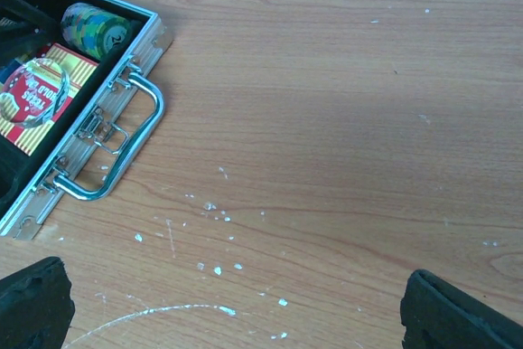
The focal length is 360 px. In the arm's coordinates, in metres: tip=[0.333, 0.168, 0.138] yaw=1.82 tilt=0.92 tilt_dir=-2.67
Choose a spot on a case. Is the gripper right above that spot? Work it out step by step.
Case: pixel (12, 189)
Spot straight below the gripper: (298, 295)
Offset right in the picture ≈ -0.196 m
Offset up in the picture ≈ 0.070 m
Picture right, in the arm's axes = (cos(yaw), sin(yaw)) = (cos(1.82), sin(1.82)) = (-0.247, 0.969)
Picture up, in the arm's axes = (-sin(yaw), cos(yaw)) = (-0.969, -0.247)
Move = offset right · picture right + offset up · picture up = -0.196 · (-0.247, 0.969) + 0.070 · (-0.969, -0.247) = (-0.019, -0.207) m
Goal = tip + move = (0.333, 0.168) + (-0.019, -0.207) = (0.314, -0.039) m
Distance to move = √((-0.019)² + (-0.207)²) = 0.208 m
Lined up (within 0.02 m)? 0.208 ≥ 0.02, so no
